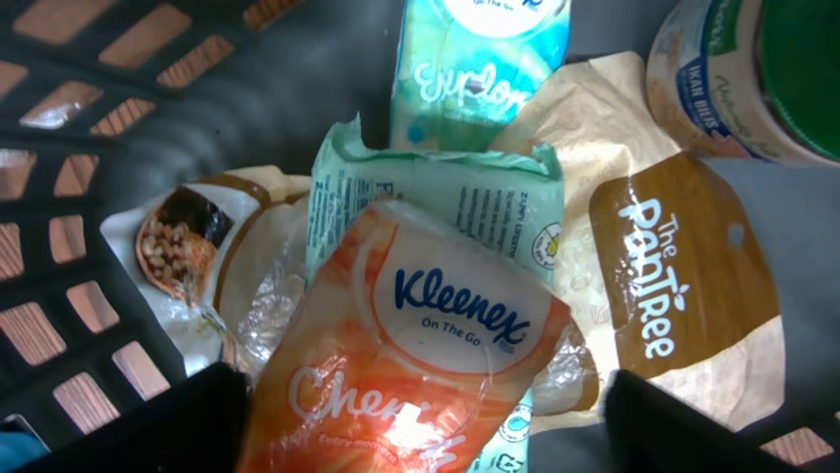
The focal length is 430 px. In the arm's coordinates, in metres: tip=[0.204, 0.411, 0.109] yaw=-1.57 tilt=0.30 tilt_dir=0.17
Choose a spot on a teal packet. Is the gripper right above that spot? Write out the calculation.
Teal packet: at (491, 191)
Spot straight below the gripper: (417, 388)
Gap right in the image ≈ 0.017 m
Gap up in the image ≈ 0.043 m
Image right, in the arm's axes = (cos(yaw), sin(yaw)) = (cos(-1.57), sin(-1.57)) = (0.001, -1.000)
Image up, in the arm's axes = (-sin(yaw), cos(yaw)) = (1.000, 0.001)
Move = gap right * image right + gap up * image up = 0.017 * (0.001, -1.000) + 0.043 * (1.000, 0.001) = (0.043, -0.017) m
Target = tip + move = (0.204, 0.411) + (0.043, -0.017) = (0.247, 0.394) m
Distance to move = sqrt(0.043^2 + (-0.017)^2) = 0.046 m
Lined up (within 0.02 m)? 0.046 >= 0.02, so no
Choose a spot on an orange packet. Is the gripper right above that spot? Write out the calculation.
Orange packet: at (418, 343)
Spot straight below the gripper: (417, 388)
Gap right in the image ≈ 0.001 m
Gap up in the image ≈ 0.016 m
Image right, in the arm's axes = (cos(yaw), sin(yaw)) = (cos(-1.57), sin(-1.57)) = (0.001, -1.000)
Image up, in the arm's axes = (-sin(yaw), cos(yaw)) = (1.000, 0.001)
Move = gap right * image right + gap up * image up = 0.001 * (0.001, -1.000) + 0.016 * (1.000, 0.001) = (0.016, -0.001) m
Target = tip + move = (0.204, 0.411) + (0.016, -0.001) = (0.220, 0.410) m
Distance to move = sqrt(0.016^2 + (-0.001)^2) = 0.016 m
Lined up (within 0.02 m)? 0.016 < 0.02, so yes
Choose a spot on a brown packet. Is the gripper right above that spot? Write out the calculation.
Brown packet: at (663, 281)
Spot straight below the gripper: (417, 388)
Gap right in the image ≈ 0.075 m
Gap up in the image ≈ 0.014 m
Image right, in the arm's axes = (cos(yaw), sin(yaw)) = (cos(-1.57), sin(-1.57)) = (0.001, -1.000)
Image up, in the arm's axes = (-sin(yaw), cos(yaw)) = (1.000, 0.001)
Move = gap right * image right + gap up * image up = 0.075 * (0.001, -1.000) + 0.014 * (1.000, 0.001) = (0.014, -0.075) m
Target = tip + move = (0.204, 0.411) + (0.014, -0.075) = (0.218, 0.336) m
Distance to move = sqrt(0.014^2 + (-0.075)^2) = 0.076 m
Lined up (within 0.02 m)? 0.076 >= 0.02, so no
